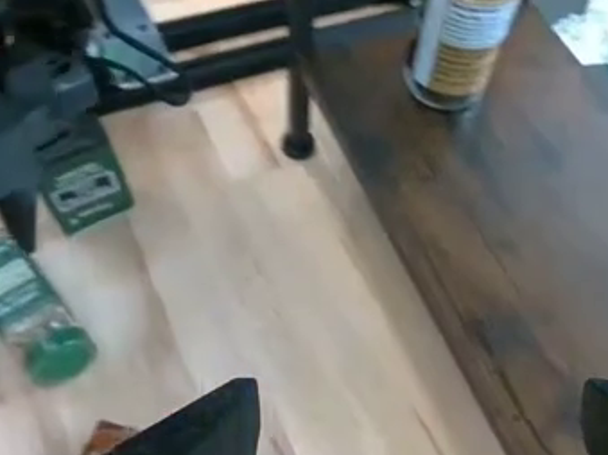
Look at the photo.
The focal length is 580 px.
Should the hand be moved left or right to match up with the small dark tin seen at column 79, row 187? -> From what I can see, left.
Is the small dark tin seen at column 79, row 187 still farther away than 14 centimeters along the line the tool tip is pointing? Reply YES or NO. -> YES
